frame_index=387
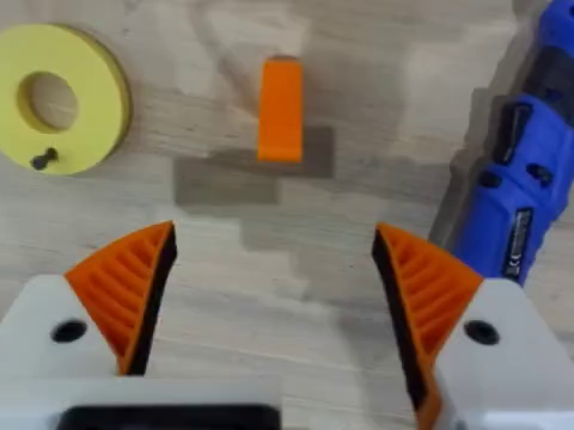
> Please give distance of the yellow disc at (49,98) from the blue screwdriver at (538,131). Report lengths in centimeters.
28.3 centimetres.
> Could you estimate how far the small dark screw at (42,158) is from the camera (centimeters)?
25.0 centimetres.
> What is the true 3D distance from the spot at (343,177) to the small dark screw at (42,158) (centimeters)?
18.5 centimetres.
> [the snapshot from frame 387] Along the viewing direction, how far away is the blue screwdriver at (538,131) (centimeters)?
24.5 centimetres.
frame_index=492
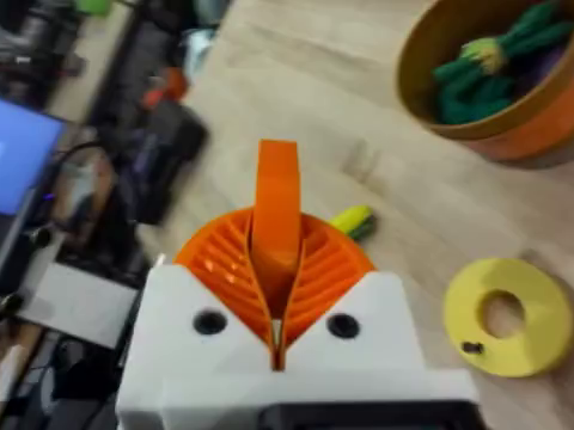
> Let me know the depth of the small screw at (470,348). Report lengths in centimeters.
34.7 centimetres.
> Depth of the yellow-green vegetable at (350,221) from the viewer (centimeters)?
47.1 centimetres.
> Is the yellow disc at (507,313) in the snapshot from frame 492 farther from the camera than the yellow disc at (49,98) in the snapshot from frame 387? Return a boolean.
True
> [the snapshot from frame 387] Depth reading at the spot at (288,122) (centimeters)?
19.6 centimetres.
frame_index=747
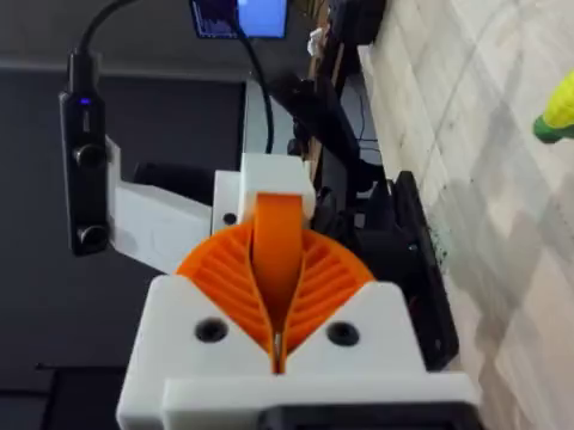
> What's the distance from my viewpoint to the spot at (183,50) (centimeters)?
351.0 centimetres.
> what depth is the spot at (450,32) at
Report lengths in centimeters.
40.0 centimetres.
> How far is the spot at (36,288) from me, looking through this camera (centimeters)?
233.8 centimetres.
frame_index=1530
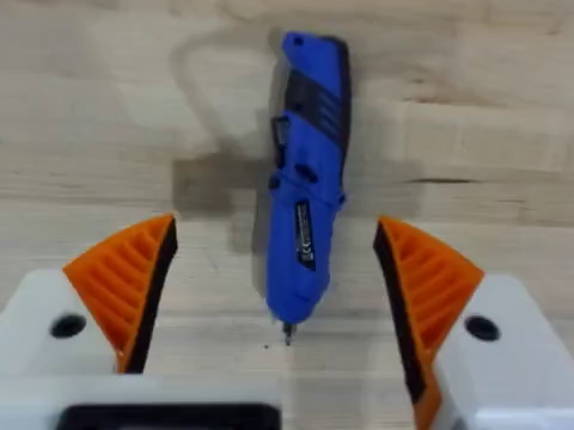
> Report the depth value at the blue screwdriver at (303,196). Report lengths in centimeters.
29.1 centimetres.
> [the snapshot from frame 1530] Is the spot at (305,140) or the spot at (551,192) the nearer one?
The spot at (305,140).
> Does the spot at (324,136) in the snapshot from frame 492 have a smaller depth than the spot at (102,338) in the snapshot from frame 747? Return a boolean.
True
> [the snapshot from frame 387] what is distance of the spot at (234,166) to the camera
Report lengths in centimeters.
28.3 centimetres.
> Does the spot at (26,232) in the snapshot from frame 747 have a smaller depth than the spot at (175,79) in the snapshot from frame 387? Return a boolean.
False
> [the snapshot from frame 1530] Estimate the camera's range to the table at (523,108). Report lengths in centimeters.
33.9 centimetres.
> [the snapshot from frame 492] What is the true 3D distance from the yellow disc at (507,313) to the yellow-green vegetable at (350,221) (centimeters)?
17.3 centimetres.
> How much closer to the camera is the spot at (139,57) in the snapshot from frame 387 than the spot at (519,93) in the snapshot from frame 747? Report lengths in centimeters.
3.9 centimetres.
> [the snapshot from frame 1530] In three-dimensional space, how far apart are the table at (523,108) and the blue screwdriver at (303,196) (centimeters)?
18.7 centimetres.
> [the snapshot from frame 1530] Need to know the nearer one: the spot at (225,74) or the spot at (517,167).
The spot at (225,74).
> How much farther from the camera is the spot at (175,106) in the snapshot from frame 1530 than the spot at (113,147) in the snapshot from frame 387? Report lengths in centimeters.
4.2 centimetres.
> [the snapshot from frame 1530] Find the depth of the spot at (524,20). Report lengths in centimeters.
32.1 centimetres.
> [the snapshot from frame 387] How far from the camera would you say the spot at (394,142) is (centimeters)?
28.0 centimetres.
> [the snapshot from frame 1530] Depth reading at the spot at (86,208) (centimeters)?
31.3 centimetres.
